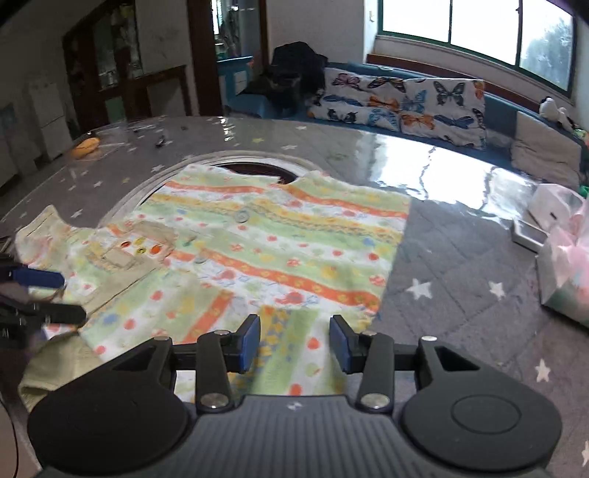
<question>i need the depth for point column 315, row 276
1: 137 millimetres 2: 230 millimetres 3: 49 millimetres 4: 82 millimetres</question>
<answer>2</answer>
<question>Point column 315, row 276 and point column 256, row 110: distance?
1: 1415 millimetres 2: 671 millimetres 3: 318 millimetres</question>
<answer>1</answer>
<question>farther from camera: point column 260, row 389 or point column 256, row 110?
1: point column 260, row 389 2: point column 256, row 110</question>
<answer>2</answer>
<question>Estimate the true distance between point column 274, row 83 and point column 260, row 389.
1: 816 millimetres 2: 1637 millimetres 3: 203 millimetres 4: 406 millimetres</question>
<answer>2</answer>
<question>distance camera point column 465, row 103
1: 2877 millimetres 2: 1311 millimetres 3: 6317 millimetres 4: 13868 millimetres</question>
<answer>2</answer>
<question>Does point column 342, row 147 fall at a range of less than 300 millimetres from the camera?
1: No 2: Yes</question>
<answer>1</answer>
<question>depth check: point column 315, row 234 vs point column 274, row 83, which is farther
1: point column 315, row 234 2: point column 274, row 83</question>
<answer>2</answer>
